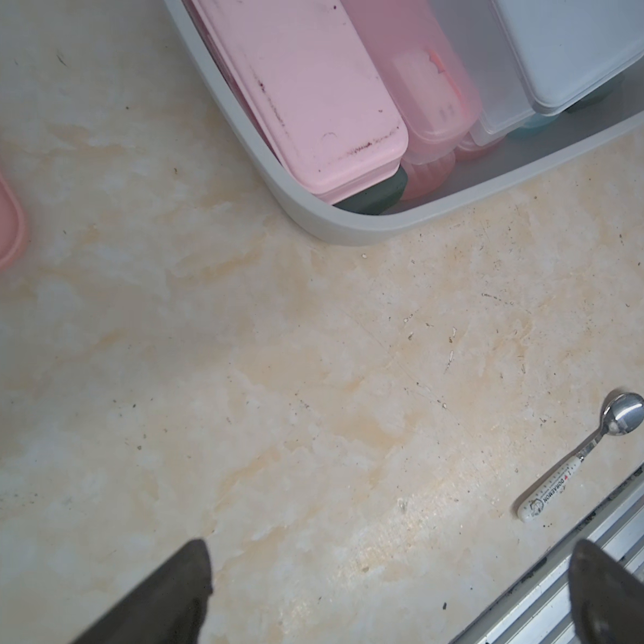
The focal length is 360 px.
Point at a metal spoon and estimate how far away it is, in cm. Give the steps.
Location: (624, 414)
Opposite edges: (519, 518), (641, 396)
Span in the image = sqrt((641 - 519)^2 + (518 - 396)^2) = 173 px
Real span ≈ 17.4 cm
Distance = focal length * real span / span in the image = 360 * 17.4 / 173 = 36.2 cm
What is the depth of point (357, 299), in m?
0.310
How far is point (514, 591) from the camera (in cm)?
31.6
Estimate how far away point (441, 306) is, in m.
0.332
